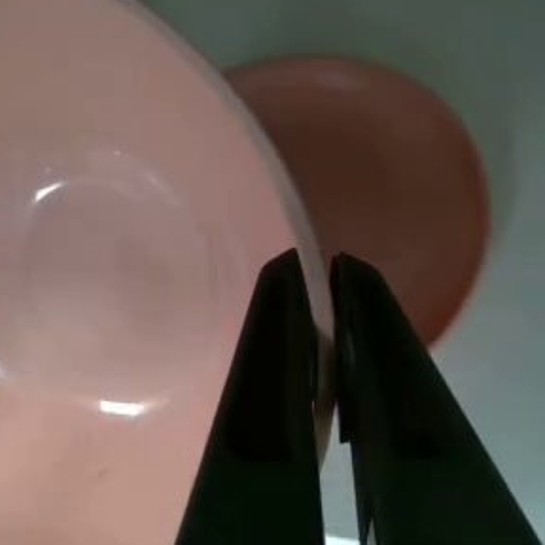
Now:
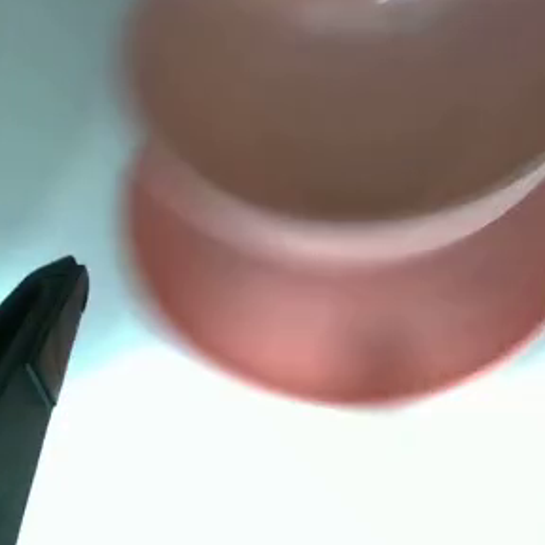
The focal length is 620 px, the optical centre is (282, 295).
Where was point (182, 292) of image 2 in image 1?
hidden
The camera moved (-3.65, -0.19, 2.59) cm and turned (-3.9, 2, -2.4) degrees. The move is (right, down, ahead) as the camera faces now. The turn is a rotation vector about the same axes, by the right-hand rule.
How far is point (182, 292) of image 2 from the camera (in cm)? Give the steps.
Match in image 1: hidden, so can't triangulate
Depth ≈ 21.2 cm
